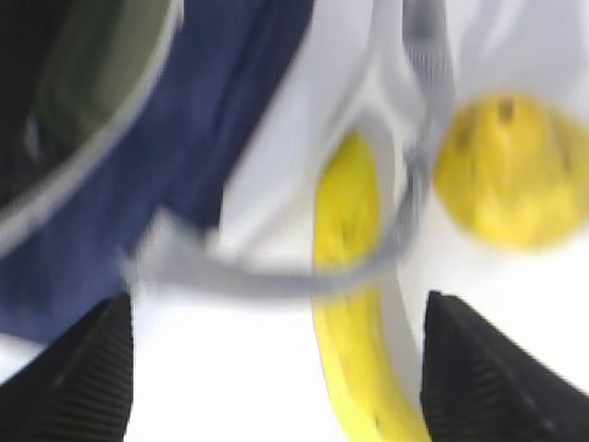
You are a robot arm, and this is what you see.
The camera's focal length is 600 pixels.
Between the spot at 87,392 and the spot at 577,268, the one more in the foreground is the spot at 87,392.
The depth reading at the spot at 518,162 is 259 mm.
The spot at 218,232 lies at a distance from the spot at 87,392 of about 253 mm.
